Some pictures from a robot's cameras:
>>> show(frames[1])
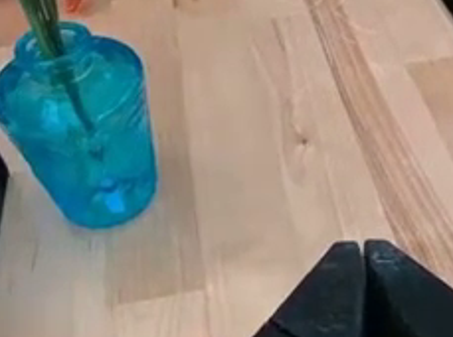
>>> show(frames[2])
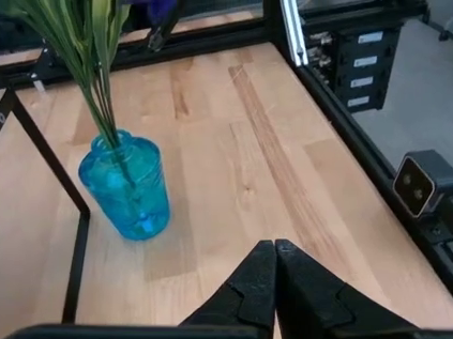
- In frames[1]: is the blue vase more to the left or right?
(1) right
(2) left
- 2
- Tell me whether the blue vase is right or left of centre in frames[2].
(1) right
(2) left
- 2
